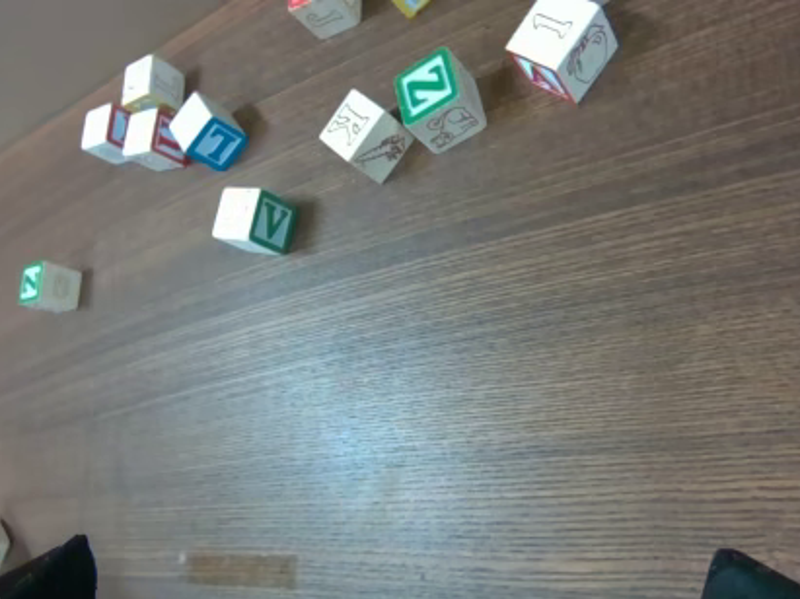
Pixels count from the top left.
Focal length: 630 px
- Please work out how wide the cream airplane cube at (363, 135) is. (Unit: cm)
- ~3.9 centimetres
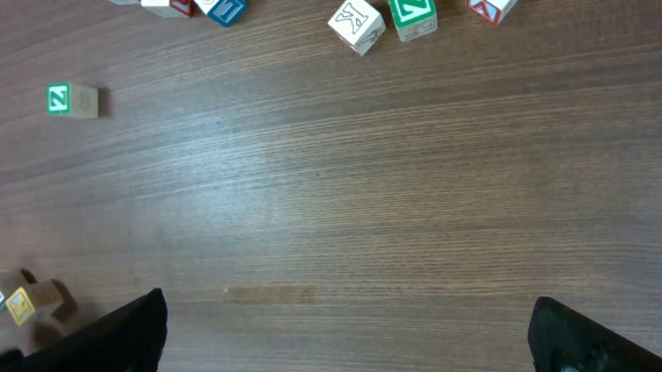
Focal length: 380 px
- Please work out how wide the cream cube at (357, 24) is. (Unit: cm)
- ~3.6 centimetres
